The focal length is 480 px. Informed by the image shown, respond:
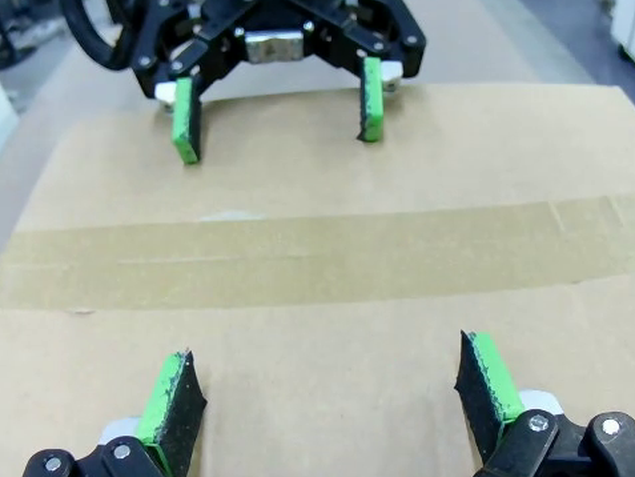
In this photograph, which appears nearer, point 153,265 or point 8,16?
point 153,265

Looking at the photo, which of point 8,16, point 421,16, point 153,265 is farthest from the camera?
point 8,16

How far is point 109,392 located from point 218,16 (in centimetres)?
23.5

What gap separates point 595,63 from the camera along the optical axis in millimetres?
2072

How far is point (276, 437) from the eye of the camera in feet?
0.64

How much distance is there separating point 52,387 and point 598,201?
332 mm

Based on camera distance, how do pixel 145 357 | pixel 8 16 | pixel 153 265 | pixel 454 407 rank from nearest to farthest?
1. pixel 454 407
2. pixel 145 357
3. pixel 153 265
4. pixel 8 16

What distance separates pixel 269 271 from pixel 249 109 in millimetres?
138

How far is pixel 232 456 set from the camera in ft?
0.61

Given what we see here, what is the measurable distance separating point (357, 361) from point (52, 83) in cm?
56.3

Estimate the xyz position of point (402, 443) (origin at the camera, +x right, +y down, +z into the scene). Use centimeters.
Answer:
(3.6, 8.5, 18.9)

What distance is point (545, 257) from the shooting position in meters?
0.24

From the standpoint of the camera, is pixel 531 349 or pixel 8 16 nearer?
pixel 531 349

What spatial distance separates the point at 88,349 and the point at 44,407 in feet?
0.13

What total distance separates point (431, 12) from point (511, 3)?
2484mm

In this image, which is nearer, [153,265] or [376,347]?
[376,347]

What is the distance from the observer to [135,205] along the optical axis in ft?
1.03

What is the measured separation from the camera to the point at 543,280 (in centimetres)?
23.5

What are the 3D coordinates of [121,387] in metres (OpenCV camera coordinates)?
(-0.097, 0.074, 0.220)

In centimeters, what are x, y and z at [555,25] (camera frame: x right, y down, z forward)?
(135.4, -120.4, 234.4)

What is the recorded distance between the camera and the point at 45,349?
240 millimetres

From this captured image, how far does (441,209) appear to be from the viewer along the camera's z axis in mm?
271

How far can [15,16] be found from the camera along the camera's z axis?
2.88 m
